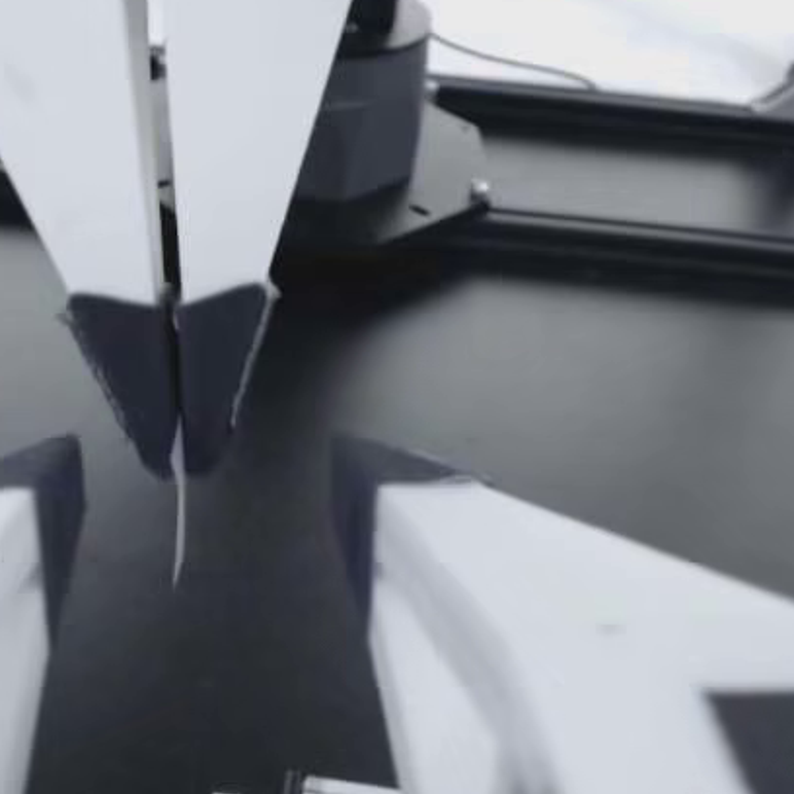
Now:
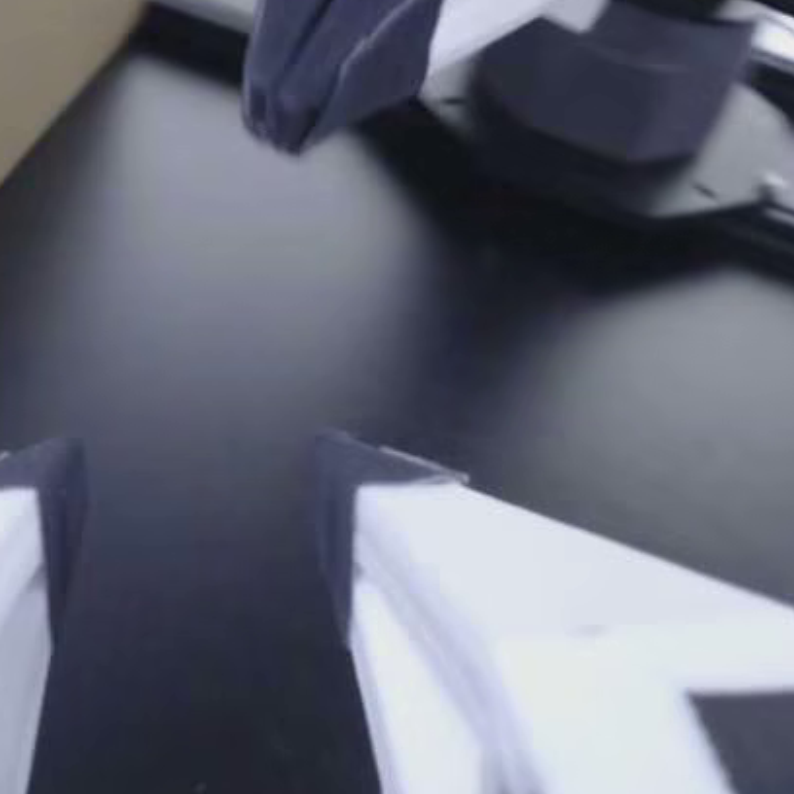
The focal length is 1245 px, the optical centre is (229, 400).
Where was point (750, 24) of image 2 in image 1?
[422, 44]
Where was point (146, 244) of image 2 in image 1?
out of view
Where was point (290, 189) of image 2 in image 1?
[26, 299]
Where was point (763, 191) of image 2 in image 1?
[477, 199]
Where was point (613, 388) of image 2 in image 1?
[375, 410]
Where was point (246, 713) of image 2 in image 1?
out of view
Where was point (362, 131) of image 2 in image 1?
hidden
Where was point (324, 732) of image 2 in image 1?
out of view
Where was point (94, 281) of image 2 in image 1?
out of view
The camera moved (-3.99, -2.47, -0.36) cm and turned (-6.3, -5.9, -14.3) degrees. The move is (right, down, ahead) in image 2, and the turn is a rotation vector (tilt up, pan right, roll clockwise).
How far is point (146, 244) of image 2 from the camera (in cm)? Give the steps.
In image 1: out of view, so can't triangulate
Depth ≈ 50.5 cm
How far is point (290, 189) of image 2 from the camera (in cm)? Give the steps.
In image 1: (26, 299)
Lens distortion: small
Without the rotation = (26, 299) rotated by (6.3, 5.9, 14.3) degrees = (201, 131)
Parallax in x = 201 - 290 = -89 px
Pixels from centre = 201 - 229 = -28 px
Depth = (focal length · move right - pixels from centre · move ahead) / parallax = (1245 · (-3.99) - (-28) · (-0.36)) / (-89) = (-4967.55 - 10.08) / (-89) = -4977.63 / (-89) = 55.9 cm
